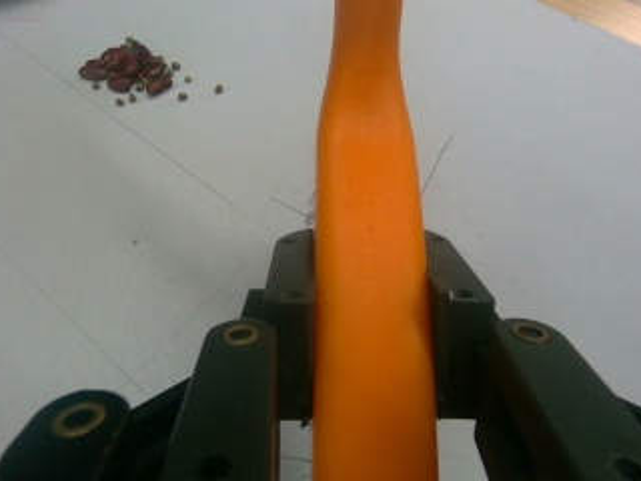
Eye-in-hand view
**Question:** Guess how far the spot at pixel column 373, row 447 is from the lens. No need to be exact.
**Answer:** 3 in

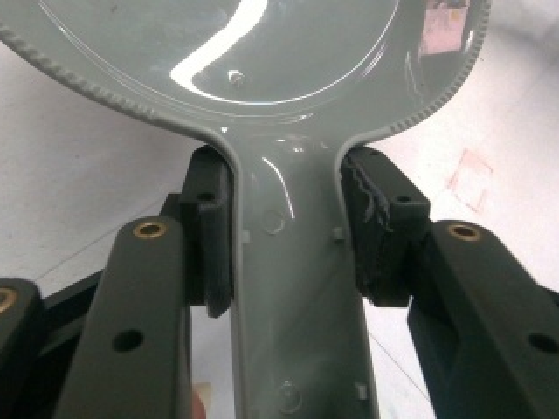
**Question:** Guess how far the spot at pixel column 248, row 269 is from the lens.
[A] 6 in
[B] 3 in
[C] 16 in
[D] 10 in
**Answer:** B

